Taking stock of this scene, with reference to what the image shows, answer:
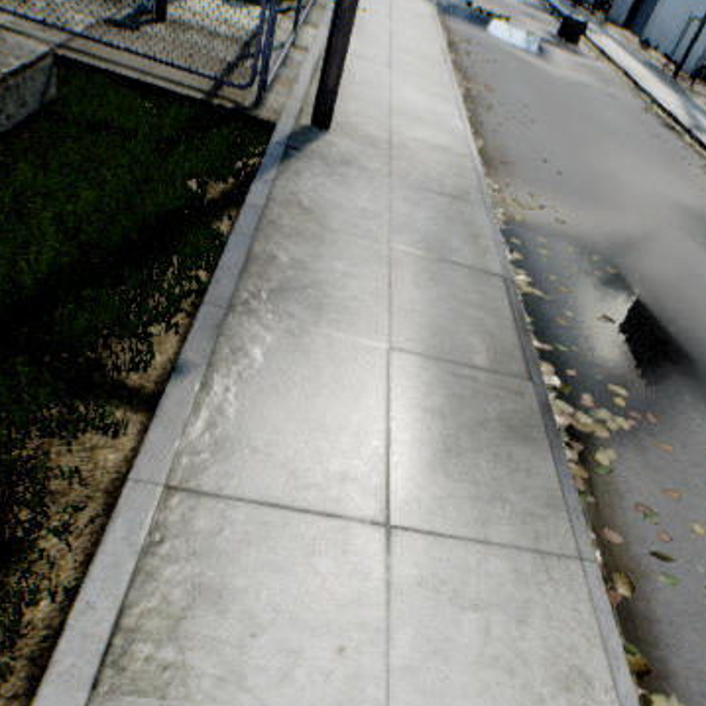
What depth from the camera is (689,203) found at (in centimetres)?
1236

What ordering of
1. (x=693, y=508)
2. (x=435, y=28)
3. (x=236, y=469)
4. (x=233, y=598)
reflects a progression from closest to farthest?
(x=233, y=598), (x=236, y=469), (x=693, y=508), (x=435, y=28)

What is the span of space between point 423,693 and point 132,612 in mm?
1477

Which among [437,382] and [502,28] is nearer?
[437,382]

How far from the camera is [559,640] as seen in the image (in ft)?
11.3

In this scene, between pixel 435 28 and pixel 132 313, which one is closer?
pixel 132 313

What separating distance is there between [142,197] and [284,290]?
1766 mm

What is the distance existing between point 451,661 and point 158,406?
8.30ft

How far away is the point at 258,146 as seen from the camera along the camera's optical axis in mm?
8125

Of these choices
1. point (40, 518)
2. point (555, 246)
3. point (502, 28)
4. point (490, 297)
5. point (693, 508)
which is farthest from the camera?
point (502, 28)

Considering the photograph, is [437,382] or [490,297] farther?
[490,297]

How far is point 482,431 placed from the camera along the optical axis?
15.6 feet

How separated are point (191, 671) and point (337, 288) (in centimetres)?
365

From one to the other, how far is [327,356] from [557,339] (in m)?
2.89

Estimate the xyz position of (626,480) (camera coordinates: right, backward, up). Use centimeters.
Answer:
(232, -504, -109)

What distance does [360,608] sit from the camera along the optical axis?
333 cm

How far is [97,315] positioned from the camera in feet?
15.7

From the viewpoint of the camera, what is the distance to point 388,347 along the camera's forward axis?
5.33 meters

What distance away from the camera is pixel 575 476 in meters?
4.89

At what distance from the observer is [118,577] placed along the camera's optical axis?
10.5ft

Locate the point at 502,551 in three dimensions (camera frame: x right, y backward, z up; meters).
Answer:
(0.96, -3.87, -1.28)

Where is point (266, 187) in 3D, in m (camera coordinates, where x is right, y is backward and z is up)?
(-0.89, -7.08, 1.75)

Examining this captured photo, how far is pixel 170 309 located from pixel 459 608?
3.13 meters
